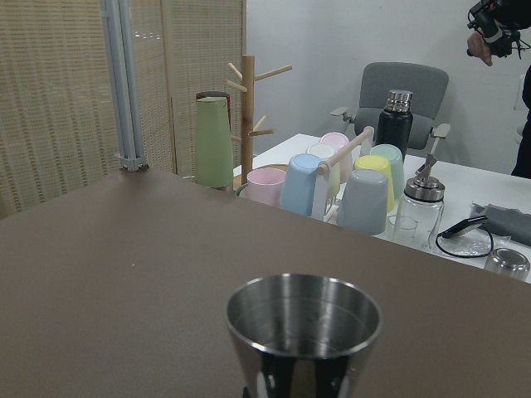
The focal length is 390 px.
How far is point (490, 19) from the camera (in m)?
1.021
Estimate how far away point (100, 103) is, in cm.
115.0
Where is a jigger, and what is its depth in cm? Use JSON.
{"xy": [304, 331], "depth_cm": 23.6}
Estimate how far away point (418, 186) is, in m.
0.523
